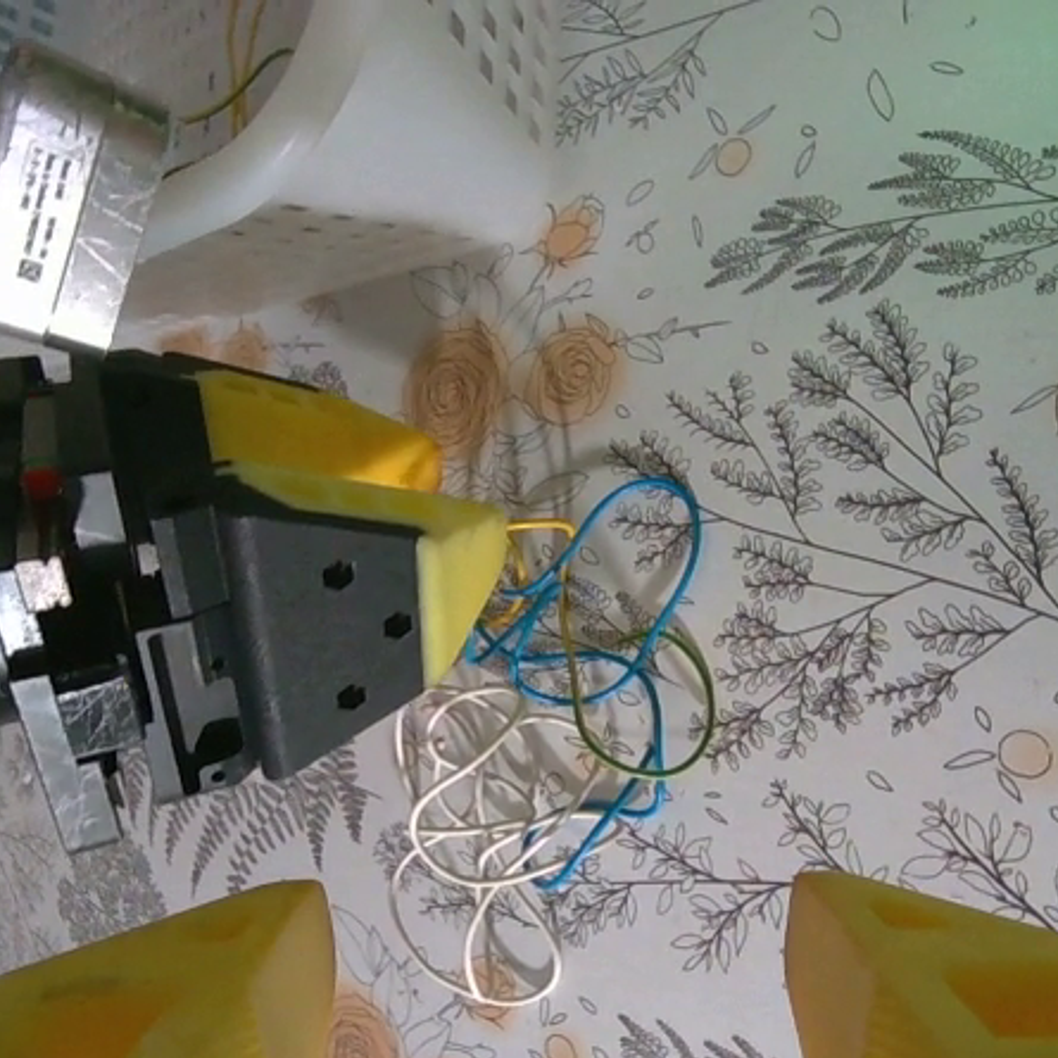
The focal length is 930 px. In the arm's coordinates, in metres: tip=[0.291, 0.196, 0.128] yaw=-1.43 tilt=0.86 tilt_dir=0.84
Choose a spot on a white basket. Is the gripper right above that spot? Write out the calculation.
White basket: at (391, 148)
Going straight down, the gripper lands at: (902, 828)
Error right in the picture ~ -0.059 m
Error up in the picture ~ 0.127 m
Picture right, in the arm's axes = (cos(yaw), sin(yaw)) = (cos(-1.43), sin(-1.43)) = (0.140, -0.990)
Picture up, in the arm's axes = (-sin(yaw), cos(yaw)) = (0.990, 0.140)
Move = error right * picture right + error up * picture up = -0.059 * (0.140, -0.990) + 0.127 * (0.990, 0.140) = (0.117, 0.076) m
Target = tip + move = (0.291, 0.196) + (0.117, 0.076) = (0.408, 0.272) m
Length of the move = sqrt(0.117**2 + 0.076**2) = 0.140 m
Lined up (within 0.02 m)? 0.140 >= 0.02, so no
